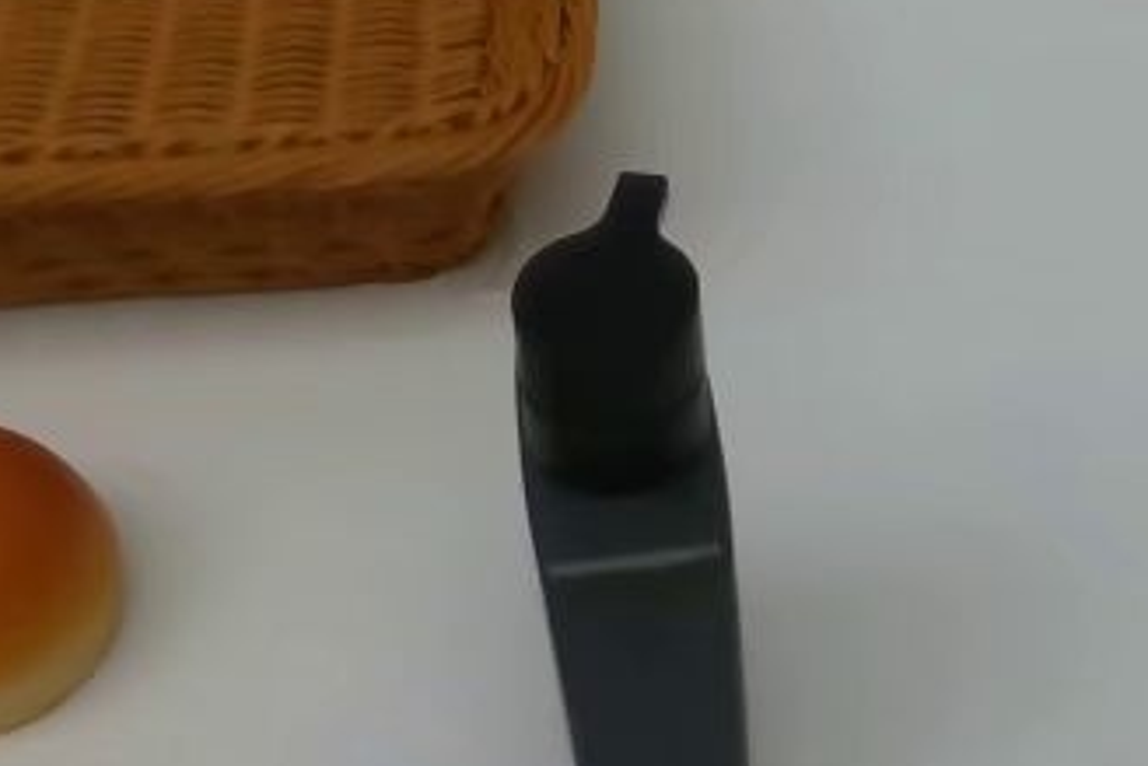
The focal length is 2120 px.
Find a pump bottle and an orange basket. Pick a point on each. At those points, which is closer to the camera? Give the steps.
Pump bottle: pixel (635, 613), depth: about 36.4 cm
Orange basket: pixel (106, 19), depth: about 63.8 cm
Comparison: 36.4 < 63.8
Closer to the camera: pump bottle
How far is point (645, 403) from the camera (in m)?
0.353
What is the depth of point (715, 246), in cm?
56.7
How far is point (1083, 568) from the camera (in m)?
0.486
